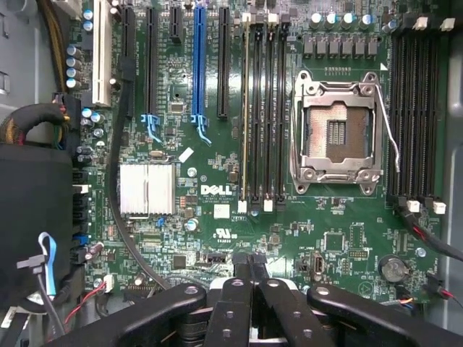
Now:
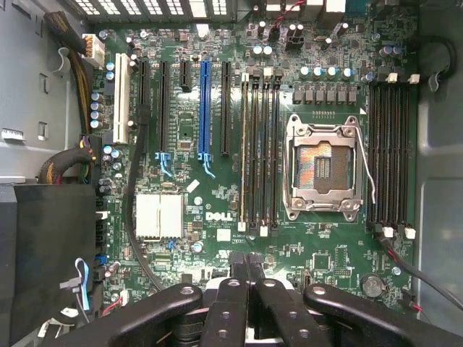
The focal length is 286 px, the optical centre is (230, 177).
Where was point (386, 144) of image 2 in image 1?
[411, 104]
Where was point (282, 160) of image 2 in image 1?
[289, 124]
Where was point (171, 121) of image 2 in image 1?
[161, 80]
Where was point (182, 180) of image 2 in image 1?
[174, 148]
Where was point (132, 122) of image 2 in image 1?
[114, 80]
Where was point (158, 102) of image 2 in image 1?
[144, 57]
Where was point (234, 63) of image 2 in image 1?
[233, 12]
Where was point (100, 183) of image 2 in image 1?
[79, 151]
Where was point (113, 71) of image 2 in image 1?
[91, 21]
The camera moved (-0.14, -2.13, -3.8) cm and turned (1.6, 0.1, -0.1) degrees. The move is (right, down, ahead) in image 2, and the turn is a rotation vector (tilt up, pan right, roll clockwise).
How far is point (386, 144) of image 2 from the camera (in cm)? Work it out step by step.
Match in image 1: (411, 104)
Lens distortion: small
Without the rotation = (411, 104) rotated by (-1.6, -0.1, 0.1) degrees = (409, 113)
Parallax in y = 113 - 144 = -31 px
Pixels from centre = 113 - 177 = -64 px
Depth = (focal length · move down - pixels from centre · move ahead) / parallax = (286 · (-2.13) - (-64) · (-3.8)) / (-31) = (-609.18 - 243.2) / (-31) = -852.38 / (-31) = 27.5 cm
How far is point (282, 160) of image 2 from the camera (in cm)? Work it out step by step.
Match in image 1: (289, 124)
Lens distortion: small
Without the rotation = (289, 124) rotated by (-1.6, -0.1, 0.1) degrees = (288, 132)
Parallax in y = 132 - 160 = -28 px
Pixels from centre = 132 - 177 = -45 px
Depth = (focal length · move down - pixels from centre · move ahead) / parallax = (286 · (-2.13) - (-45) · (-3.8)) / (-28) = (-609.18 - 171) / (-28) = -780.18 / (-28) = 27.9 cm
